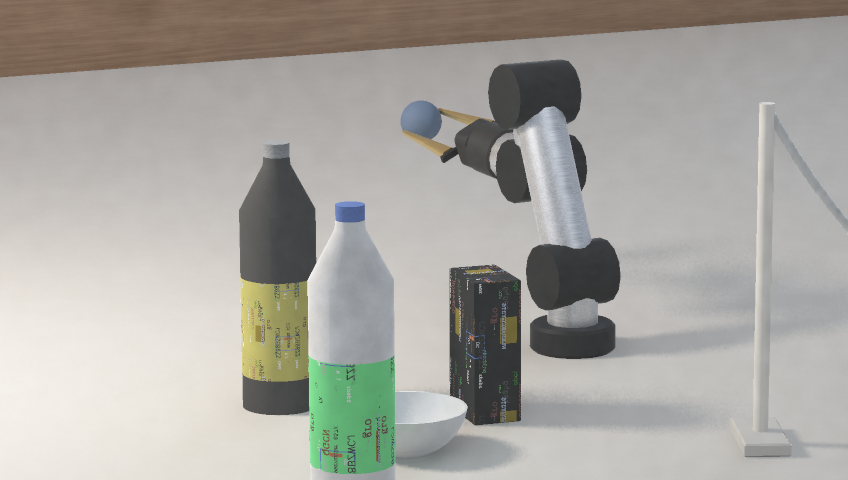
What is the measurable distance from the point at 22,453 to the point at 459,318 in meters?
0.518

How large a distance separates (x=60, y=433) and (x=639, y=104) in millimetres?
2458

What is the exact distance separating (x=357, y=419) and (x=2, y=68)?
3125 millimetres

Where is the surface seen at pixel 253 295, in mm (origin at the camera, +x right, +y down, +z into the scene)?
(-195, 64, 3104)

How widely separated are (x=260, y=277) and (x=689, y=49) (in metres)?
3.114

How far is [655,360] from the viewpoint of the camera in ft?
11.025

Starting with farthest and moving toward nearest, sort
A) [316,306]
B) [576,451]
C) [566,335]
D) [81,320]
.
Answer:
1. [81,320]
2. [566,335]
3. [576,451]
4. [316,306]

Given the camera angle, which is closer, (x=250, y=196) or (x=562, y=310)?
(x=250, y=196)

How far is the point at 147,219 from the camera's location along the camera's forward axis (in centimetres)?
423.5

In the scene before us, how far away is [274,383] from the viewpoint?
10.223 feet

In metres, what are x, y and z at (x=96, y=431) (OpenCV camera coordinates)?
(-0.370, 0.216, 3.061)

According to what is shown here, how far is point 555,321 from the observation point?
338.9 centimetres

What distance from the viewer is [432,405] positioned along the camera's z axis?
9.932 ft

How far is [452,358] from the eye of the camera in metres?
3.135

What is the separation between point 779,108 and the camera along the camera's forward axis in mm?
5260

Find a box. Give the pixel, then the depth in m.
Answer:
(485,343), 3.060 m

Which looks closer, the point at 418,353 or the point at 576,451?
the point at 576,451

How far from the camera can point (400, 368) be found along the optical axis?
3329 millimetres
